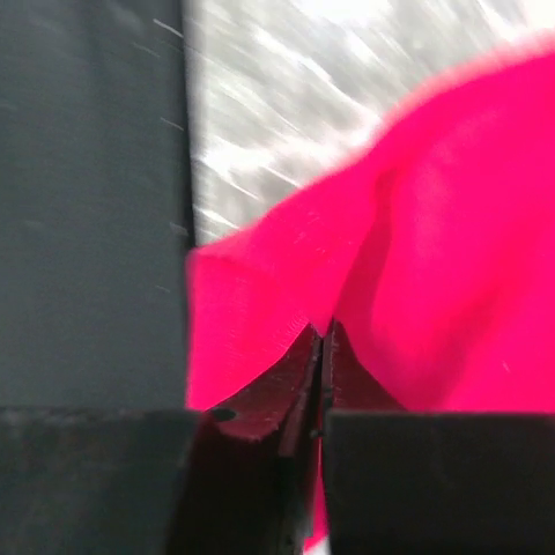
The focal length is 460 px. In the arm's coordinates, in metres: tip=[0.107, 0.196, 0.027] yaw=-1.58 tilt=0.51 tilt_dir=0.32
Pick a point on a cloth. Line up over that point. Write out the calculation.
Cloth: pixel (502, 257)
Spot straight below the gripper: (330, 319)
Error right in the image ≈ 0.055 m
Error up in the image ≈ 0.024 m
Image right, in the arm's axes = (cos(yaw), sin(yaw)) = (cos(-1.58), sin(-1.58)) = (-0.009, -1.000)
Image up, in the arm's axes = (-sin(yaw), cos(yaw)) = (1.000, -0.009)
Move = error right × image right + error up × image up = 0.055 × (-0.009, -1.000) + 0.024 × (1.000, -0.009) = (0.024, -0.055) m
Goal = tip + move = (0.107, 0.196) + (0.024, -0.055) = (0.131, 0.141) m
Length of the move = √(0.024² + (-0.055)²) = 0.060 m
Lined up to begin with (within 0.02 m)? 0.060 ≥ 0.02, so no
